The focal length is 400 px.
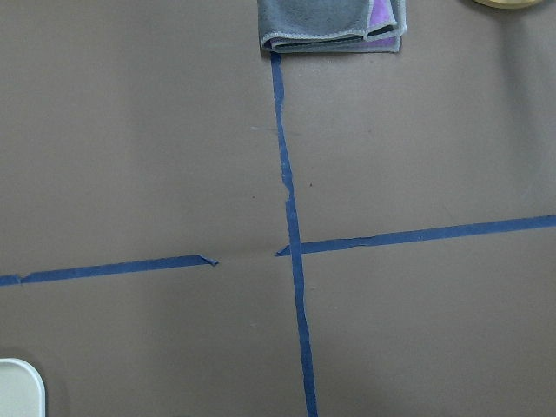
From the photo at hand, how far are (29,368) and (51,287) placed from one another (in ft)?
0.245

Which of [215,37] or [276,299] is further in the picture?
[215,37]

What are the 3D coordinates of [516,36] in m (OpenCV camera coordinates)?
(0.219, -0.158, 0.370)

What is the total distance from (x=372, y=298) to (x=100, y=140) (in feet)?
0.982

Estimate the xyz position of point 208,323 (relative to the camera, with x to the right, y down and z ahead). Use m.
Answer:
(-0.066, 0.108, 0.371)

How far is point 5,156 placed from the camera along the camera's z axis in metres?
0.399

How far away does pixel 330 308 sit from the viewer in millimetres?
364

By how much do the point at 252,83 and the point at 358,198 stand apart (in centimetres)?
14.9

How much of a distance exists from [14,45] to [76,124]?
11.0 centimetres

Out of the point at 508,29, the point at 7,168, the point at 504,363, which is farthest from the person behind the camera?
the point at 7,168

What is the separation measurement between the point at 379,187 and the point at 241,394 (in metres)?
0.227

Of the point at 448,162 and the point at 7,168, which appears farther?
the point at 7,168

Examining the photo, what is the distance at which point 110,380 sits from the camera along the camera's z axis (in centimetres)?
37.4

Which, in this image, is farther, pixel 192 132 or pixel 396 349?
pixel 192 132

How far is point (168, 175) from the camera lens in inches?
15.15

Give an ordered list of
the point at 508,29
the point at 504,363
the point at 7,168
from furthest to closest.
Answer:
the point at 7,168 → the point at 508,29 → the point at 504,363

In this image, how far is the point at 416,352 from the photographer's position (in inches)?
13.97

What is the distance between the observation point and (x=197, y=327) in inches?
14.62

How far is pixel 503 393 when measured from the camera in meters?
0.347

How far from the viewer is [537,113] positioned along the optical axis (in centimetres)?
36.3

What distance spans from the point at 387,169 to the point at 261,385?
22.7cm

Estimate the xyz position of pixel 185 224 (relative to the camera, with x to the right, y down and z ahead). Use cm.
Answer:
(-8.8, 1.6, 38.0)

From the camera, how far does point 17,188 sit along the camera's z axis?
39.5cm
